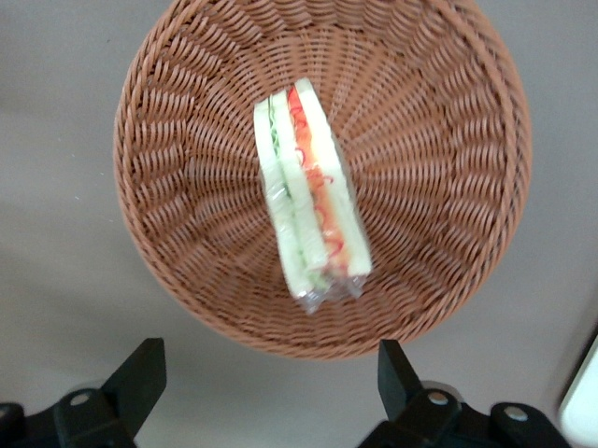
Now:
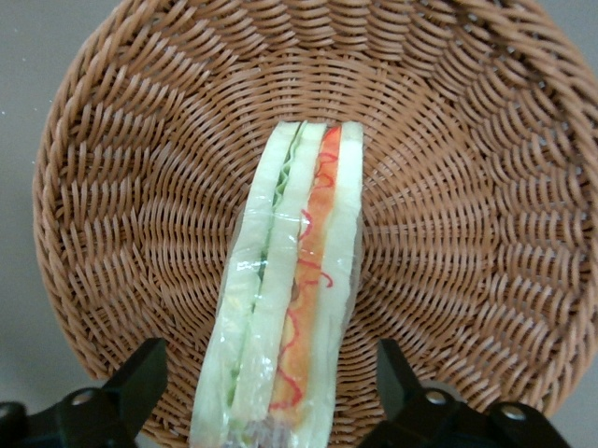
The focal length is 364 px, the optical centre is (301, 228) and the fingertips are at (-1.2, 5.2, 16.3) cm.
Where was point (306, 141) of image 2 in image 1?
[278, 106]
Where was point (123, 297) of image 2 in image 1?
[214, 275]
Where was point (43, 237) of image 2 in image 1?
[147, 255]
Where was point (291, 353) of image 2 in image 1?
[327, 227]
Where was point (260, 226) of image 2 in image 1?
[274, 170]
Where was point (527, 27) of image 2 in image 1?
out of view
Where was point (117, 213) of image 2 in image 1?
[182, 222]
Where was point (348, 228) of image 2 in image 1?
[327, 142]
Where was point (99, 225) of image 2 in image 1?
[176, 234]
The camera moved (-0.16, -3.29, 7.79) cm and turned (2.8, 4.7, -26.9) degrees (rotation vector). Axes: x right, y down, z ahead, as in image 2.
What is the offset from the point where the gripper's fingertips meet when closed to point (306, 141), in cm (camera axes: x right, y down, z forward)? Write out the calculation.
In image 1: (278, 106)
Lens distortion: small
Corrected for the turn = (278, 106) rotated by (-2.8, -4.7, 26.9) degrees = (303, 121)
Disparity in y = 121 - 141 = -20 px
Pixels from centre = 121 - 228 = -107 px
Depth = (focal length * move down - pixels from centre * move ahead) / disparity = (364 * (-3.29) - (-107) * 7.79) / (-20) = (-1197.56 - (-833.53)) / (-20) = -364.03 / (-20) = 18.2 cm
Right of the camera = (x - centre x) * depth / focal length = (306 - 301) * 18.2 / 364 = 0.2 cm
Down from the camera = (y - centre y) * depth / focal length = (141 - 228) * 18.2 / 364 = -4.3 cm
Offset = (right, down, depth) - fingertips = (0.2, -4.3, 18.2) - (-1.2, 5.2, 16.3) = (1.4, -9.5, 1.9) cm
Would the fingertips close on that exact spot? no
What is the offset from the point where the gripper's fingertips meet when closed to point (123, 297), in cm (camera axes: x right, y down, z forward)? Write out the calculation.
In image 1: (214, 275)
Lens distortion: small
Corrected for the turn = (214, 275) rotated by (-2.8, -4.7, 26.9) degrees = (166, 241)
Disparity in y = 241 - 297 = -56 px
Pixels from centre = 241 - 228 = 13 px
Depth = (focal length * move down - pixels from centre * move ahead) / disparity = (364 * (-3.29) - 13 * 7.79) / (-56) = (-1197.56 - 101.27) / (-56) = -1298.83 / (-56) = 23.2 cm
Right of the camera = (x - centre x) * depth / focal length = (123 - 301) * 23.2 / 364 = -11.3 cm
Down from the camera = (y - centre y) * depth / focal length = (297 - 228) * 23.2 / 364 = 4.4 cm
Offset = (right, down, depth) - fingertips = (-11.3, 4.4, 23.2) - (-1.2, 5.2, 16.3) = (-10.1, -0.8, 6.9) cm
Would the fingertips close on that exact spot? no
